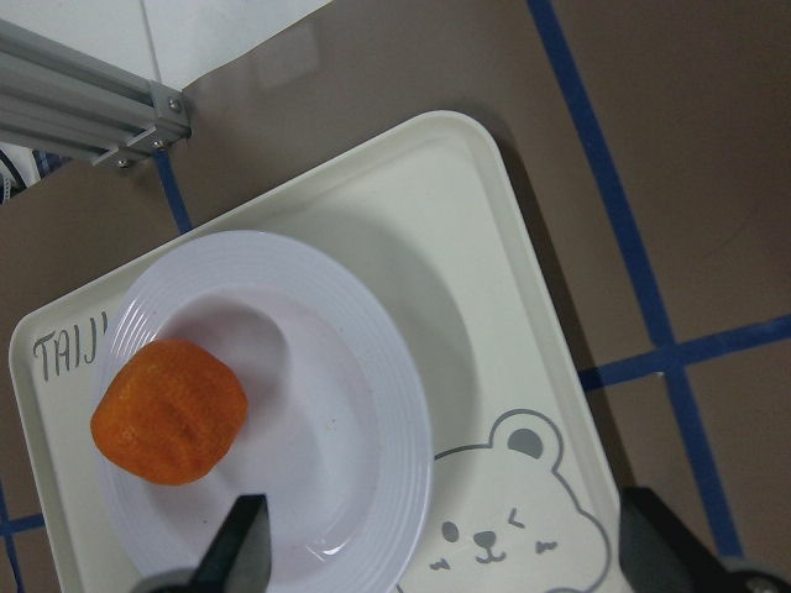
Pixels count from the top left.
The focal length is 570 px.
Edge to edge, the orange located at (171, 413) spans 0.07 m.
